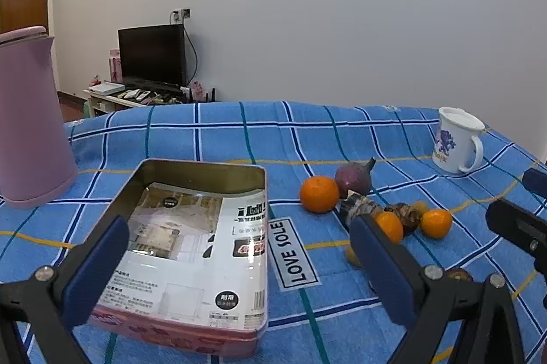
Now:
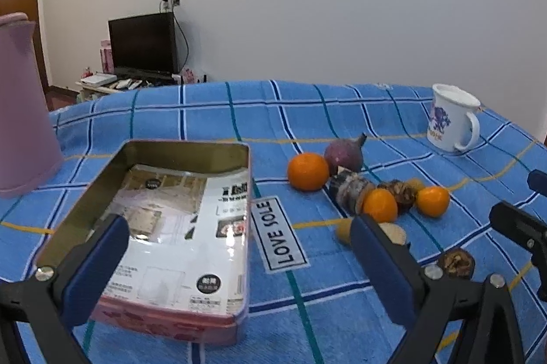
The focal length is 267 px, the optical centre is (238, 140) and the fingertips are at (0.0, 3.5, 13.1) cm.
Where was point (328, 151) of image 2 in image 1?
[338, 175]
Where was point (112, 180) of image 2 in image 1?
[130, 197]
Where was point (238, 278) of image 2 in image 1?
[254, 295]
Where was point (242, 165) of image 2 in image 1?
[258, 187]
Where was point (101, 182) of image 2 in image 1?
[121, 200]
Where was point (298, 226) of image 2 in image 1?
[310, 246]
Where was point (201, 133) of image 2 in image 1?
[216, 153]
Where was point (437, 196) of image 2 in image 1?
[440, 218]
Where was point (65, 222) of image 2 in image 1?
[86, 238]
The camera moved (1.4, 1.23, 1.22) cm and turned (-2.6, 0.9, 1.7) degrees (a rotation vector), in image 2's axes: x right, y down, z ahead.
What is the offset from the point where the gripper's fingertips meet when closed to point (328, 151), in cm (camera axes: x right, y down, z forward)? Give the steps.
In image 1: (338, 175)
Lens distortion: small
Corrected for the turn = (338, 175) rotated by (2.6, -0.9, -1.7) degrees = (334, 160)
Shift in y = 160 - 151 = 9 px, too small to triangulate
Depth by eye: about 30.6 cm
Right of the camera: about 10.7 cm
Down from the camera: about 1.4 cm
Offset = (right, down, depth) - fingertips = (10.7, 1.4, 30.6) - (0.0, 3.5, 13.1) = (10.7, -2.1, 17.5) cm
Between the fingers? no
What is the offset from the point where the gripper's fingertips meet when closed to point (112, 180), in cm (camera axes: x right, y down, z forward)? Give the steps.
In image 1: (130, 197)
Lens distortion: too large to triangulate
Depth by eye: about 26.5 cm
Right of the camera: about -13.7 cm
Down from the camera: about 4.3 cm
Offset = (right, down, depth) - fingertips = (-13.7, 4.3, 26.5) - (0.0, 3.5, 13.1) = (-13.7, 0.8, 13.4) cm
Between the fingers? no
